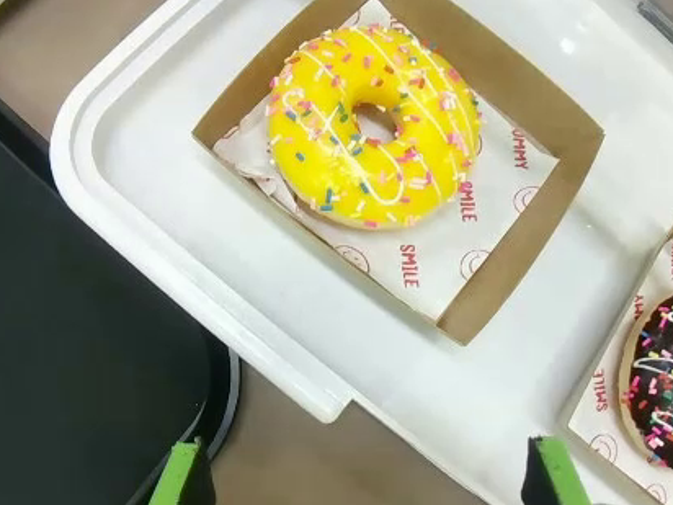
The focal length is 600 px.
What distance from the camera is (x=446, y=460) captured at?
216 mm

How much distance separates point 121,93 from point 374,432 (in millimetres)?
170

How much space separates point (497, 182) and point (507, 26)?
0.080 meters

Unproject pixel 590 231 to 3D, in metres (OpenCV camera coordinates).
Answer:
(0.110, -0.010, 0.242)

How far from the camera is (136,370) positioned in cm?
23.2

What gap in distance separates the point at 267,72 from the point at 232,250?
75 millimetres

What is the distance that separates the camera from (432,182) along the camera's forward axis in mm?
220

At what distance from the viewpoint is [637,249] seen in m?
0.240

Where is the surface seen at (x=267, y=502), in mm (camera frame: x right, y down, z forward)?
(-27, 98, 219)

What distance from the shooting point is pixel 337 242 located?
235 mm

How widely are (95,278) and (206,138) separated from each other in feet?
0.251

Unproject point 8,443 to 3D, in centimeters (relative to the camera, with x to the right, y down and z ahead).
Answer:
(-14.4, 8.3, 22.6)

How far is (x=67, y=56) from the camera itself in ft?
0.871

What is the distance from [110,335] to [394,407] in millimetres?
120

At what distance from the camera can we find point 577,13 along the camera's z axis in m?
0.263

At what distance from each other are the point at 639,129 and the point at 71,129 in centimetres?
24.6

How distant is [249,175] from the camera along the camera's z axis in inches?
9.40

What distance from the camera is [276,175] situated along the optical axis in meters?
0.237
